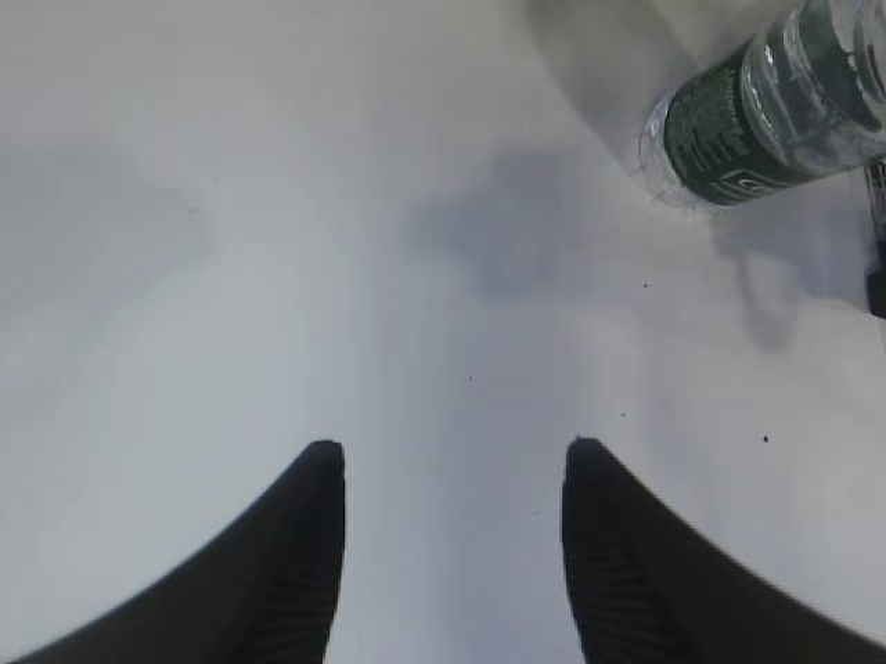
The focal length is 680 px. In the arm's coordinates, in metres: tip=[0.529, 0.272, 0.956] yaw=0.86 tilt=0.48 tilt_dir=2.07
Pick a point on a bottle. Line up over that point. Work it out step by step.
Bottle: pixel (789, 114)
Where the gripper would land: (375, 411)
Offset right in the image ≈ 0.127 m
Offset up in the image ≈ 0.105 m
Image right, in the arm's axes = (cos(yaw), sin(yaw)) = (cos(0.86), sin(0.86)) = (0.652, 0.758)
Image up, in the arm's axes = (-sin(yaw), cos(yaw)) = (-0.758, 0.652)
Move = offset right × image right + offset up × image up = 0.127 × (0.652, 0.758) + 0.105 × (-0.758, 0.652) = (0.003, 0.165) m
New position = tip + move = (0.529, 0.272) + (0.003, 0.165) = (0.532, 0.437) m
Distance to move = √(0.003² + 0.165²) = 0.165 m
Lined up already (within 0.02 m)? 0.165 ≥ 0.02, so no
